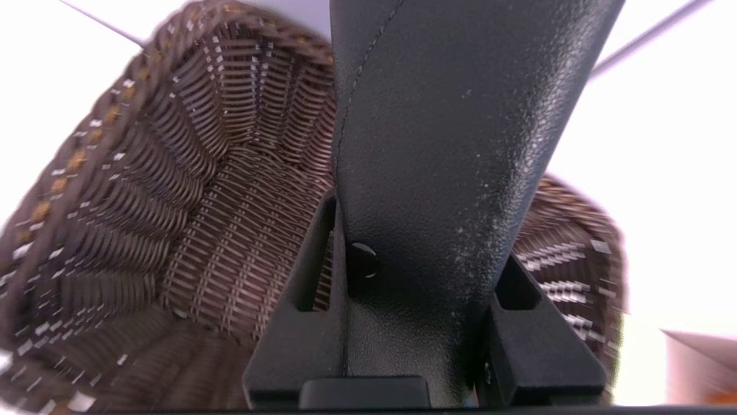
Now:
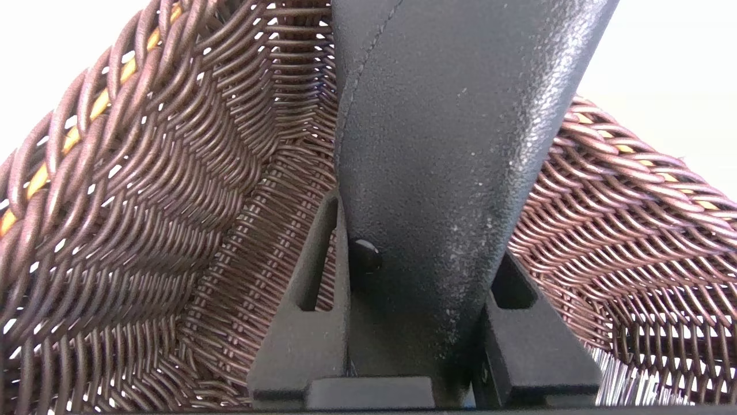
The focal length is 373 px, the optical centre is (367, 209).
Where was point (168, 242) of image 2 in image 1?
[150, 214]
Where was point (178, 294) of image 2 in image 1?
[156, 256]
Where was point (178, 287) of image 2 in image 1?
[157, 251]
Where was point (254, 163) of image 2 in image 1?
[211, 160]
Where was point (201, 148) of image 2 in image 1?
[173, 146]
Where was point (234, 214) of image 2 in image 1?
[197, 198]
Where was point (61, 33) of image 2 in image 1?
[49, 69]
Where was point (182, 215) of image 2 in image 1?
[159, 194]
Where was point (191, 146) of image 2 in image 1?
[166, 144]
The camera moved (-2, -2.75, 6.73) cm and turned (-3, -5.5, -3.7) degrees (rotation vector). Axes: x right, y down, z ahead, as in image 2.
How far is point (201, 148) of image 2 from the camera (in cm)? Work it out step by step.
Same point in image 1: (173, 146)
Lens distortion: small
With the camera's turn undone = (173, 146) rotated by (3, 5.5, 3.7) degrees = (219, 118)
Parallax in y = 118 - 148 = -30 px
Pixels from centre = 118 - 209 = -91 px
Depth = (focal length · move down - pixels from centre · move ahead) / parallax = (373 · (-2.75) - (-91) · 6.73) / (-30) = (-1025.75 - (-612.43)) / (-30) = -413.32 / (-30) = 13.8 cm
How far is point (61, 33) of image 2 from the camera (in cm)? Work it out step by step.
Same point in image 1: (49, 69)
Lens distortion: small
With the camera's turn undone = (49, 69) rotated by (3, 5.5, 3.7) degrees = (110, 39)
Parallax in x = 110 - 61 = 49 px
Pixels from centre = 110 - 367 = -257 px
Depth = (focal length · move right - pixels from centre · move ahead) / parallax = (373 · (-2) - (-257) · 6.73) / 49 = (-746 - (-1729.61)) / 49 = 983.61 / 49 = 20.1 cm
